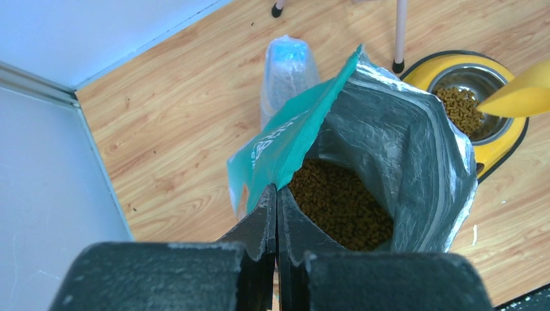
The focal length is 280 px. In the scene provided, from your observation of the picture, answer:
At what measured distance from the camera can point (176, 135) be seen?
0.547m

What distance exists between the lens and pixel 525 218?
0.449m

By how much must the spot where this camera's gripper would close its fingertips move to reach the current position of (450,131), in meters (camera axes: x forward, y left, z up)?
(0.006, -0.097, 0.032)

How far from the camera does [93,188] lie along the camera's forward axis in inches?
21.86

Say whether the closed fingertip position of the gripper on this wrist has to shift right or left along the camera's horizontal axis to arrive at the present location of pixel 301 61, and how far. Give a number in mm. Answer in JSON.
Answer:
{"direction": "right", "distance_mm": 26}

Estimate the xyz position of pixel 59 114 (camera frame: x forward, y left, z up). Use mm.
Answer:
(572, 455, 91)

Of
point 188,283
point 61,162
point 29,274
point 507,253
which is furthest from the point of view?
point 61,162

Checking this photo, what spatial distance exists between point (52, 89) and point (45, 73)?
0.037 meters

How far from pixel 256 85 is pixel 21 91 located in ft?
1.422

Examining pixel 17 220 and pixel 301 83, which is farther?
pixel 17 220

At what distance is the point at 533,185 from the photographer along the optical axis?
17.80 inches

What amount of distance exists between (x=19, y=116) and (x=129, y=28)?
0.817 ft

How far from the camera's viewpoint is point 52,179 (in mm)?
484

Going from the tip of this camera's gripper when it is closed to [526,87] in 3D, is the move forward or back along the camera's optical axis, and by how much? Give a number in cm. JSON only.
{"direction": "forward", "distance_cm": 13.9}

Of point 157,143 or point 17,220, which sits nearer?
point 17,220

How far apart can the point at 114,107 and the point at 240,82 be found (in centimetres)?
27.0

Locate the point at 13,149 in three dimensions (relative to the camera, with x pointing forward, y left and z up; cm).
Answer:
(44.8, 43.1, 1.5)

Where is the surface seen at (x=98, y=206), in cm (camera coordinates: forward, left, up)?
(54.4, 35.6, -9.4)

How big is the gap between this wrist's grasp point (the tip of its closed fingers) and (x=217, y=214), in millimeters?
398

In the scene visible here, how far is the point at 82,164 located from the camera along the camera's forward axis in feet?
1.830

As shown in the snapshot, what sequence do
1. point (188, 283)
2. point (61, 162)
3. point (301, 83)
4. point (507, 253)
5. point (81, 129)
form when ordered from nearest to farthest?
1. point (188, 283)
2. point (301, 83)
3. point (507, 253)
4. point (61, 162)
5. point (81, 129)

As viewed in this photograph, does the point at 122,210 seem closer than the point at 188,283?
No

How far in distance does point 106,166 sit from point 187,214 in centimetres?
19.9

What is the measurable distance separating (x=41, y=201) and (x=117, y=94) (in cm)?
24.1

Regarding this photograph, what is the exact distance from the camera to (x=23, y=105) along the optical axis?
0.506m

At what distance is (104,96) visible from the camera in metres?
0.577

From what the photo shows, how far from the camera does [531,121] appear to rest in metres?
0.462
